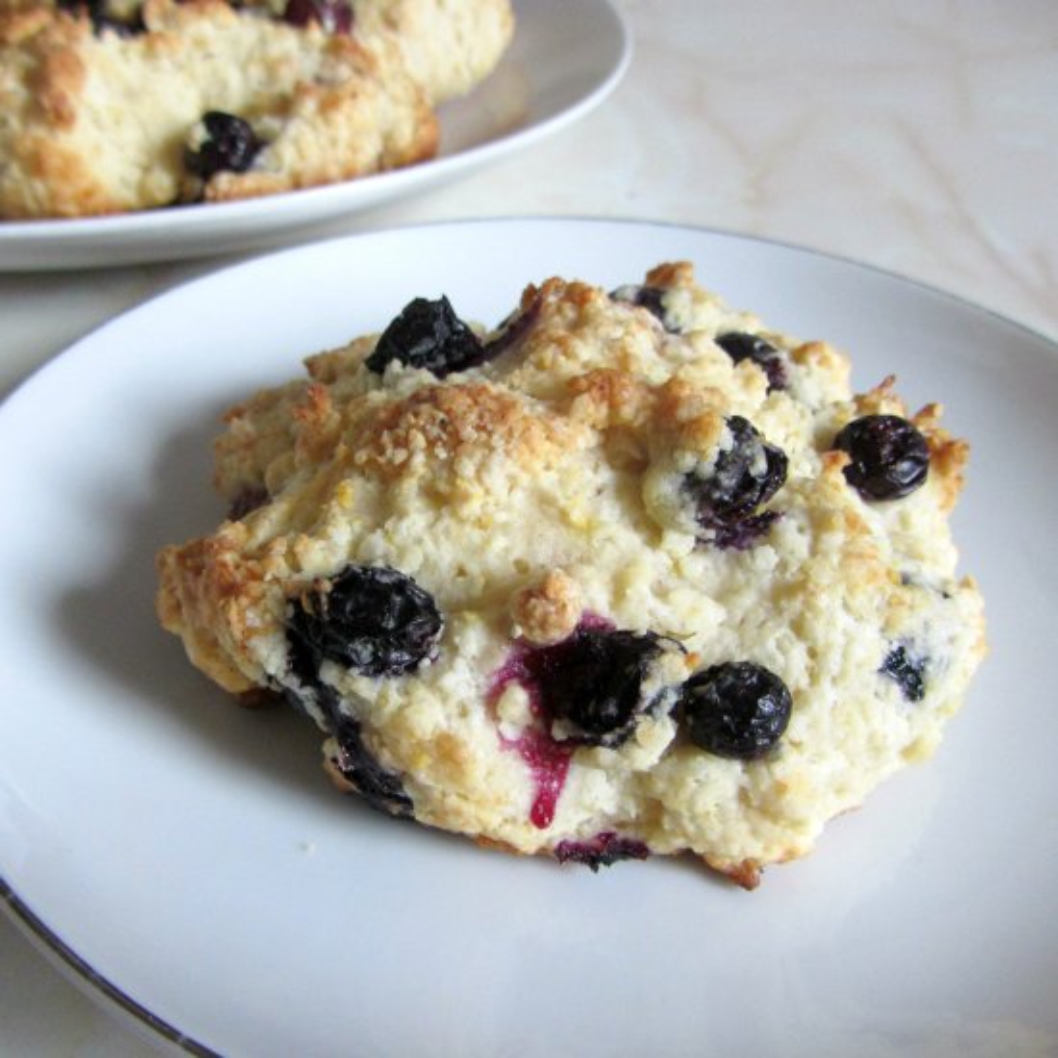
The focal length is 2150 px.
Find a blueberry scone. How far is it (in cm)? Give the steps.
Pixel: (591, 576)
Edge pixels: (170, 547), (978, 616)
Size in the image = sqrt((978 - 170)**2 + (616 - 547)**2) = 811 px
True size ~ 8.4 cm
Depth = focal length * true size / size in the image = 2150 * 8.4 / 811 = 22.3 cm
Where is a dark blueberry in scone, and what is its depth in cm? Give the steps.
Pixel: (364, 624)
Edge pixels: (287, 631), (439, 616)
Size in the image = sqrt((439 - 287)**2 + (631 - 616)**2) = 153 px
True size ~ 1.5 cm
Depth = focal length * true size / size in the image = 2150 * 1.5 / 153 = 21.1 cm
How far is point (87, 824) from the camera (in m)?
0.216
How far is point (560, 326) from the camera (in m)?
0.245
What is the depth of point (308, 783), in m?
0.226
